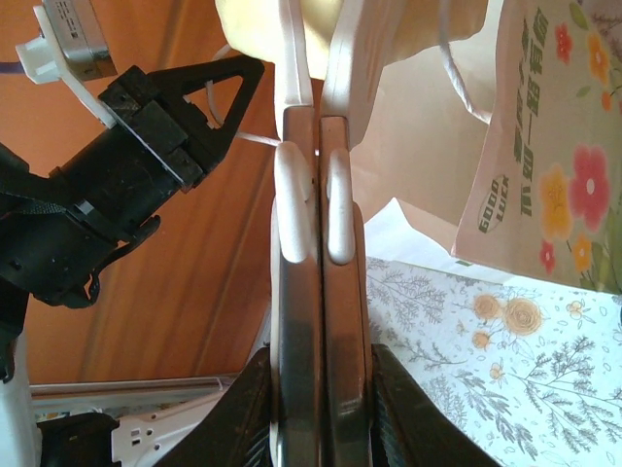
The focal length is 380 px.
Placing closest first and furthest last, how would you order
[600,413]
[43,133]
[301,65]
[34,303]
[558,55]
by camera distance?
[301,65] → [558,55] → [600,413] → [43,133] → [34,303]

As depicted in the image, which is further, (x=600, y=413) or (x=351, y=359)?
(x=600, y=413)

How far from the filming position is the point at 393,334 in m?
0.538

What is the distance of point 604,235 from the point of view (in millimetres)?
305

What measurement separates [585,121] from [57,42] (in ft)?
1.151

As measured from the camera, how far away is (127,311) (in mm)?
652

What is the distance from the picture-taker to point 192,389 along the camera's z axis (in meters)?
0.764

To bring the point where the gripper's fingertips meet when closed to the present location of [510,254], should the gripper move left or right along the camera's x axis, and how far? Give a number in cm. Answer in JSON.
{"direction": "right", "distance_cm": 11.4}

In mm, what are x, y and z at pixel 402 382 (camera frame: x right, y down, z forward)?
(17, 27, 70)

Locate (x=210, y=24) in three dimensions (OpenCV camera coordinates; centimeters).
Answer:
(-14.7, -30.6, 54.2)

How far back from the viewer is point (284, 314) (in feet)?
0.259

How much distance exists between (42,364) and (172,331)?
0.206 metres

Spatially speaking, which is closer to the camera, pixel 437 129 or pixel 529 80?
pixel 529 80

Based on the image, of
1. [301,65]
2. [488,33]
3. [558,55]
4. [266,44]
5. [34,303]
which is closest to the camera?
[301,65]

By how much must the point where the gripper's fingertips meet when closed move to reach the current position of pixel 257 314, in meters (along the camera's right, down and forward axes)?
(-0.121, 0.134, 0.714)

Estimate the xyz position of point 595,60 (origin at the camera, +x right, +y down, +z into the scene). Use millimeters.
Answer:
(220, -137, 291)

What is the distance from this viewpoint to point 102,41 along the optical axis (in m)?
0.221

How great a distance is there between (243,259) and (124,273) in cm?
20.9

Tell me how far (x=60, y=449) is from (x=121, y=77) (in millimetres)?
368

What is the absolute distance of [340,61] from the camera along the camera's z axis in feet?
0.331

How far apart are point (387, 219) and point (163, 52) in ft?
1.513

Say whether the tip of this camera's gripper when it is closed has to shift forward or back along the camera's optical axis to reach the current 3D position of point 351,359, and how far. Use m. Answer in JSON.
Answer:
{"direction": "back", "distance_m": 0.019}

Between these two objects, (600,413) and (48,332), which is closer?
(600,413)

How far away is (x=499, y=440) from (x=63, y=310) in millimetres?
633

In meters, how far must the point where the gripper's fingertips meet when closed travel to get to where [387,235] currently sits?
0.161

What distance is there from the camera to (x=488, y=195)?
0.197 meters

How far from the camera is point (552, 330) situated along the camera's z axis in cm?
37.6
